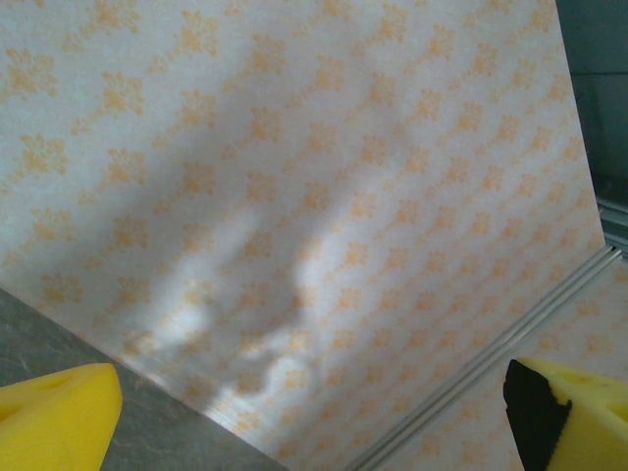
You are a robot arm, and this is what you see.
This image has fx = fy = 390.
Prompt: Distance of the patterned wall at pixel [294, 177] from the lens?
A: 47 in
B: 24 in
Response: B

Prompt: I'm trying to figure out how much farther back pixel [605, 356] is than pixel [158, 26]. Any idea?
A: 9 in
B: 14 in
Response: B

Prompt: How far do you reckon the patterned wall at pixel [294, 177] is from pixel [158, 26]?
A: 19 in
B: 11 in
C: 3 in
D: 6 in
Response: B

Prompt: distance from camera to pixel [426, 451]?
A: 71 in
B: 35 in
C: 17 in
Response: B

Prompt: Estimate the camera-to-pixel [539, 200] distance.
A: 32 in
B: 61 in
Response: A

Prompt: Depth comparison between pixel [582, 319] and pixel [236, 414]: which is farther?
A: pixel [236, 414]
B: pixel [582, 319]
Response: B

